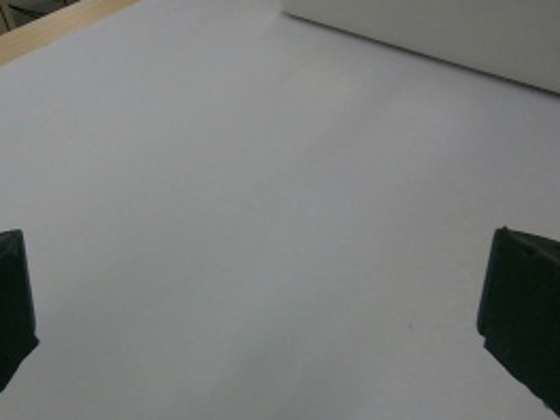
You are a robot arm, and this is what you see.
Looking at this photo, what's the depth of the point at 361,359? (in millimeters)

202mm

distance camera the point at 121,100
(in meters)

0.325m

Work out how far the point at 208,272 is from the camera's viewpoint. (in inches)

8.9in

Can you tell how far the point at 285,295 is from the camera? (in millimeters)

221mm

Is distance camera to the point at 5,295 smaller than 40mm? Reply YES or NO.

NO

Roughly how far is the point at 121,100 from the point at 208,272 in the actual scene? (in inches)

6.6in

